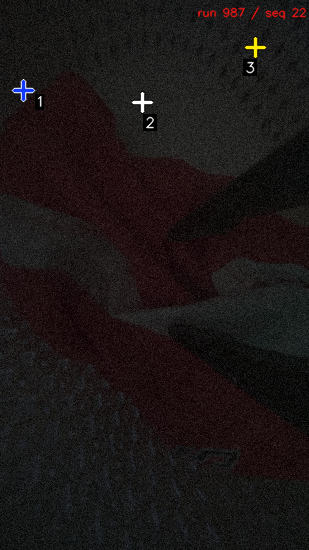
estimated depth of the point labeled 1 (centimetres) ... 10
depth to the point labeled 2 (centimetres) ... 16
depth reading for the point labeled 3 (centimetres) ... 13
